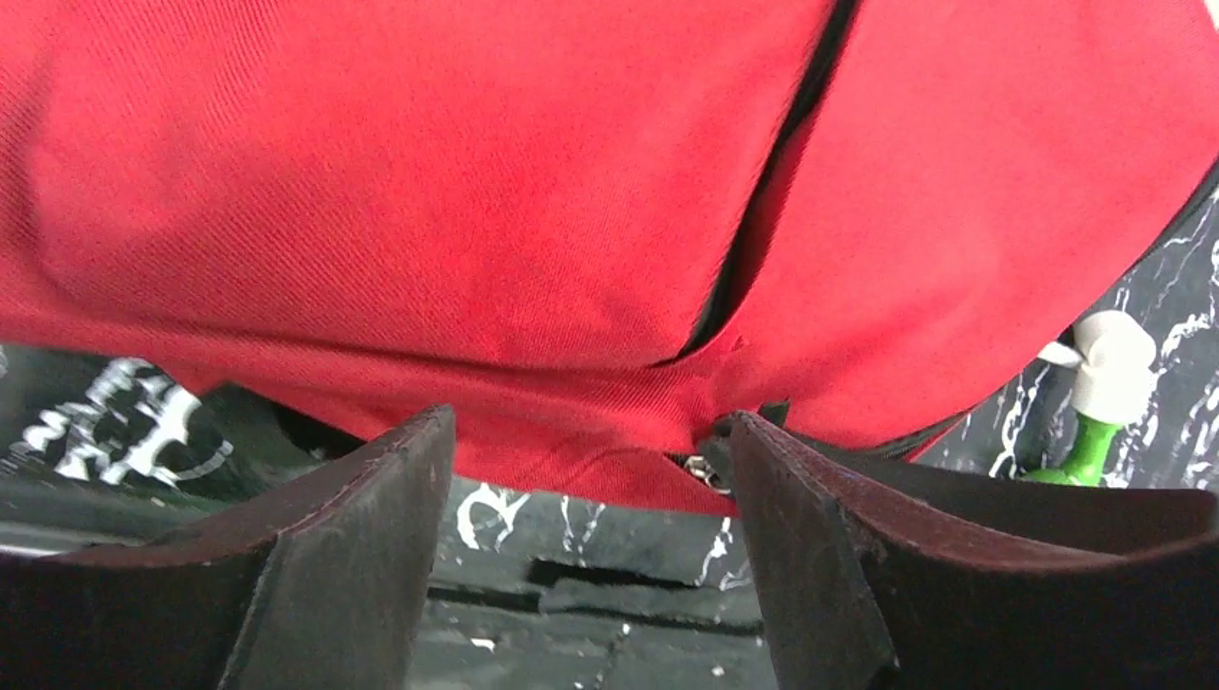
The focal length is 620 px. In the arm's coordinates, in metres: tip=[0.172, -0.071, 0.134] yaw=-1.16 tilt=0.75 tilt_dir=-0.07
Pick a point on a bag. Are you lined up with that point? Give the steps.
Bag: at (607, 223)
Going straight down, the gripper lands at: (538, 384)
Error right in the picture ≈ 0.011 m
Error up in the picture ≈ 0.047 m
Picture right, in the arm's axes = (cos(yaw), sin(yaw)) = (cos(-1.16), sin(-1.16)) = (0.399, -0.917)
Picture up, in the arm's axes = (-sin(yaw), cos(yaw)) = (0.917, 0.399)
Move = error right * picture right + error up * picture up = 0.011 * (0.399, -0.917) + 0.047 * (0.917, 0.399) = (0.047, 0.009) m
New position = tip + move = (0.172, -0.071) + (0.047, 0.009) = (0.219, -0.062) m
Distance to move = sqrt(0.047^2 + 0.009^2) = 0.048 m
Lined up (within 0.02 m)? 0.048 >= 0.02, so no
